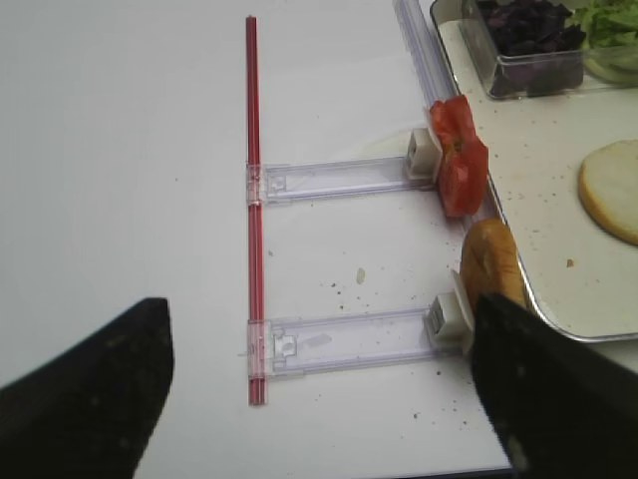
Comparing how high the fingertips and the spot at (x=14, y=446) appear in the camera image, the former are higher.
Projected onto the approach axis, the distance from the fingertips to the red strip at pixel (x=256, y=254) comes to 23.3 cm.
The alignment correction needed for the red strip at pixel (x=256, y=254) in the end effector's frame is 4.7 cm left and 9.3 cm down.
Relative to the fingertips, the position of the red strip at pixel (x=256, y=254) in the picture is higher.
